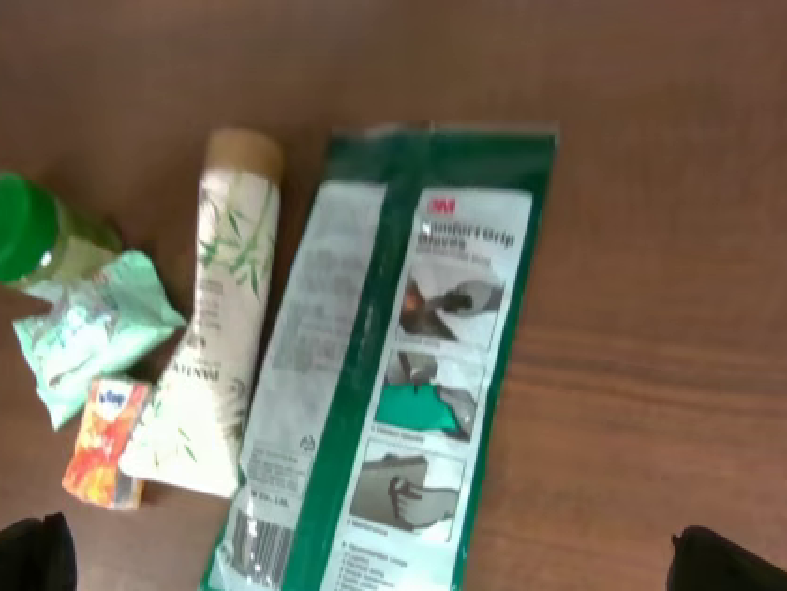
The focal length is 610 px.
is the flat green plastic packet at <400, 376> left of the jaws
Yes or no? no
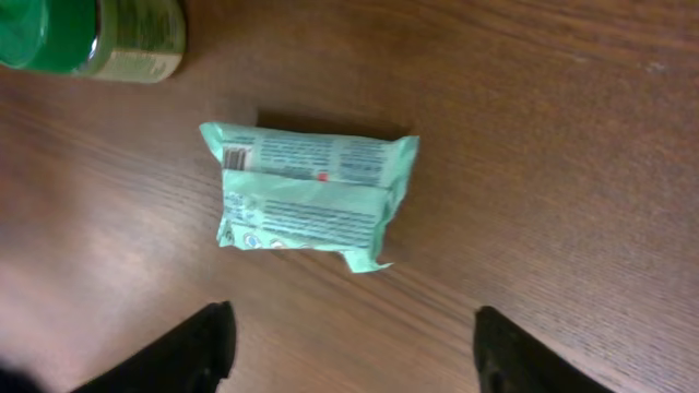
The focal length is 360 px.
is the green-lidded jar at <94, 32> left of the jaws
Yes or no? yes
